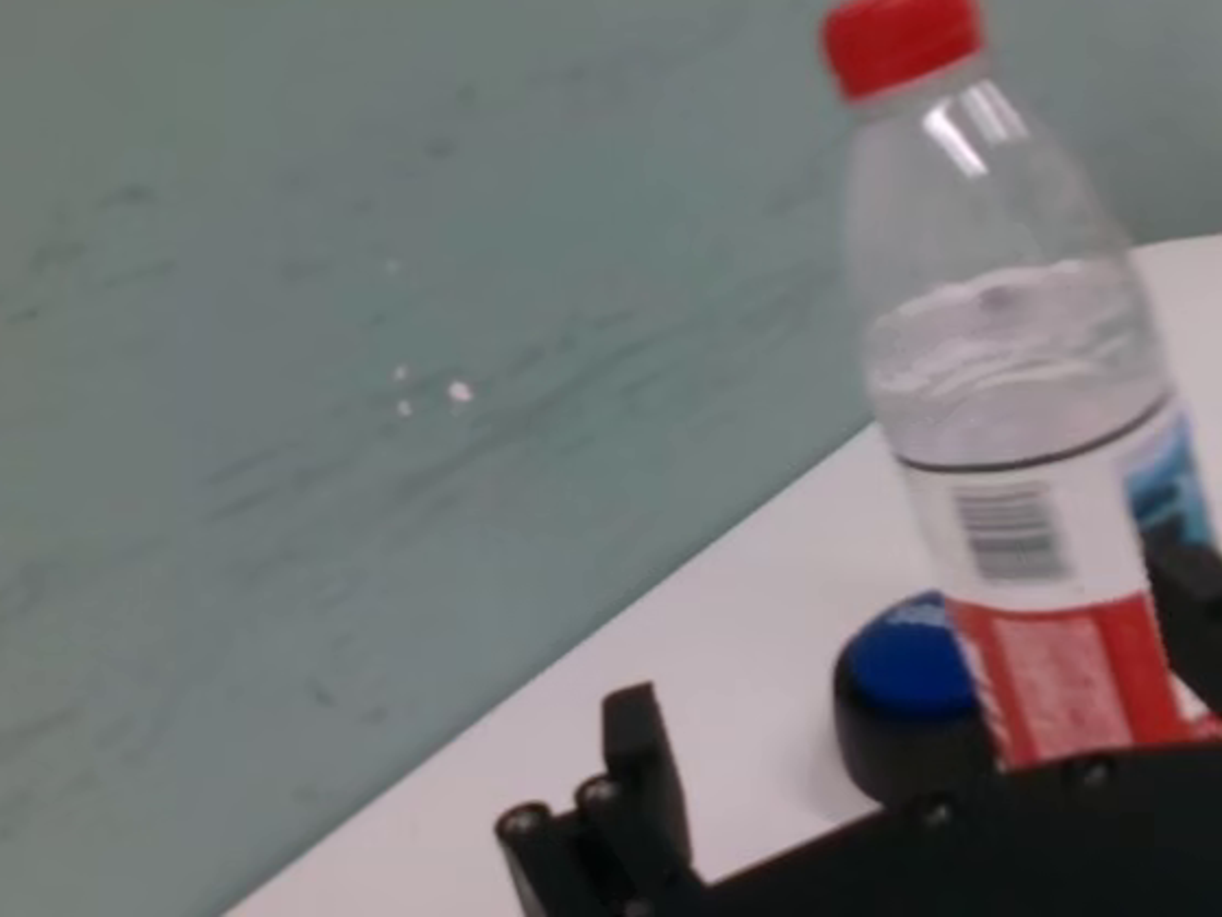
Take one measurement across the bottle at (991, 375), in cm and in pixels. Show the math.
Real size ≈ 6.2 cm
Edge pixels: (875, 414), (1152, 322)
Size in the image = √((1152 − 875)² + (414 − 322)²) = 292 px
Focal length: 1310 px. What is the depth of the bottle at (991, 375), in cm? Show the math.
Distance = focal length × real size / size in the image = 1310 × 6.2 / 292 = 27.8 cm
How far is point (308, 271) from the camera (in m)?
0.494
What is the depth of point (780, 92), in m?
0.648
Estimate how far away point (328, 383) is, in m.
0.499
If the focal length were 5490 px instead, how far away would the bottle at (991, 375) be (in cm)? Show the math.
Distance = focal length × real size / size in the image = 5490 × 6.2 / 292 = 116.6 cm
